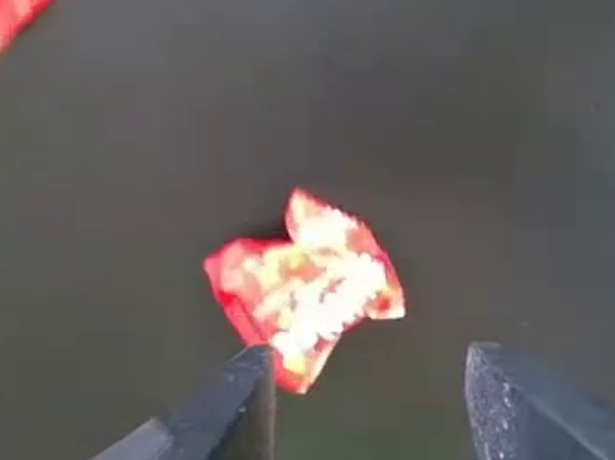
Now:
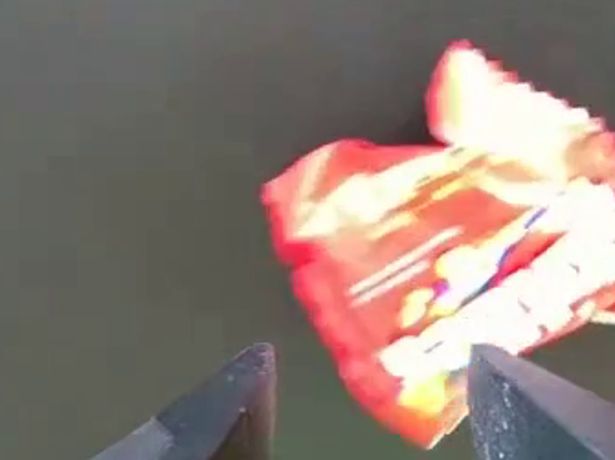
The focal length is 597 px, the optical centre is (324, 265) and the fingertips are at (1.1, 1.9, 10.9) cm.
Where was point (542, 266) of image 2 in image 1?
[340, 294]
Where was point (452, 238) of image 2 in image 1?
[298, 283]
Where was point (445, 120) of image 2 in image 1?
[291, 226]
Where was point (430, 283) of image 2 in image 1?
[290, 305]
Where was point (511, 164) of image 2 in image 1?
[323, 248]
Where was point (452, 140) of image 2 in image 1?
[296, 237]
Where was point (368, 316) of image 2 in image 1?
[265, 320]
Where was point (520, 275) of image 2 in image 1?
[330, 299]
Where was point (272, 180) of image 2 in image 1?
[208, 259]
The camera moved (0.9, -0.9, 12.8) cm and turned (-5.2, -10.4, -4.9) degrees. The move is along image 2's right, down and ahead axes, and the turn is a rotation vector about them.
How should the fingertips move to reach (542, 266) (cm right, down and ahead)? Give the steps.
Same point in image 1: (340, 294)
Lens distortion: small
Without the rotation = (340, 294) rotated by (5.2, 10.4, 4.9) degrees = (450, 246)
Shift in x = 450 - 542 = -92 px
Pixels from centre = 450 - 324 = 126 px
Depth = (focal length * move right - pixels from centre * move ahead) / shift = (597 * 0.9 - 126 * 12.8) / (-92) = (537.3 - 1612.8) / (-92) = -1075.5 / (-92) = 11.7 cm
Right of the camera = (x - centre x) * depth / focal length = (542 - 324) * 11.7 / 597 = 4.3 cm
Down from the camera = (y - centre y) * depth / focal length = (266 - 265) * 11.7 / 597 = 0.0 cm
From the fingertips = (right, down, depth) - fingertips = (4.3, 0.0, 11.7) - (1.1, 1.9, 10.9) = (3.2, -1.9, 0.8) cm
Would the fingertips close on that exact spot? maybe
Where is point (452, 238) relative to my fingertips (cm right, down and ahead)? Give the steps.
Same point in image 1: (298, 283)
Lens distortion: small
Without the rotation = (298, 283) rotated by (5.2, 10.4, 4.9) degrees = (408, 231)
Shift in x = 408 - 452 = -44 px
Pixels from centre = 408 - 324 = 84 px
Depth = (focal length * move right - pixels from centre * move ahead) / shift = (597 * 0.9 - 84 * 12.8) / (-44) = (537.3 - 1075.2) / (-44) = -537.9 / (-44) = 12.2 cm
Right of the camera = (x - centre x) * depth / focal length = (452 - 324) * 12.2 / 597 = 2.6 cm
Down from the camera = (y - centre y) * depth / focal length = (238 - 265) * 12.2 / 597 = -0.6 cm
From the fingertips = (right, down, depth) - fingertips = (2.6, -0.6, 12.2) - (1.1, 1.9, 10.9) = (1.5, -2.5, 1.3) cm
Would the fingertips close on that exact spot? no
